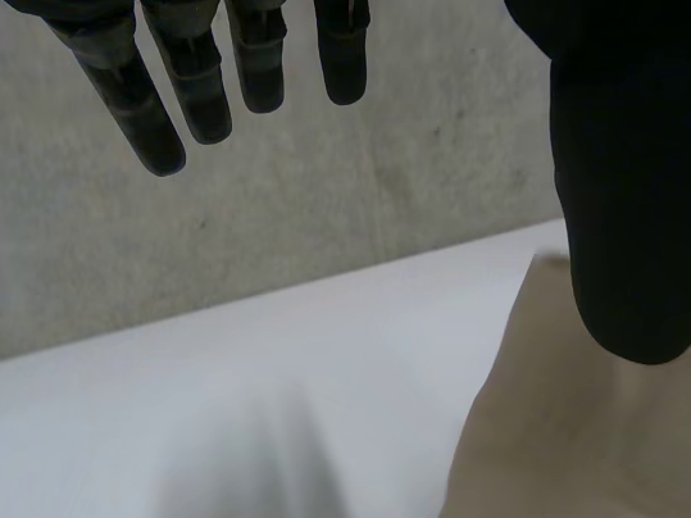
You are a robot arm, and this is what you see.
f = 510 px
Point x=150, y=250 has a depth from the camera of 59 cm.
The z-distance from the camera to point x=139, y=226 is 58 cm.
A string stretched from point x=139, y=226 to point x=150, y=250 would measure 3 cm.
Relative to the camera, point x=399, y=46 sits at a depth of 62 cm.
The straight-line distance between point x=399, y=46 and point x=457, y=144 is 14 cm.
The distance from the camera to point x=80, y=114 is 55 cm.
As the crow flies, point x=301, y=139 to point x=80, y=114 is 24 cm.
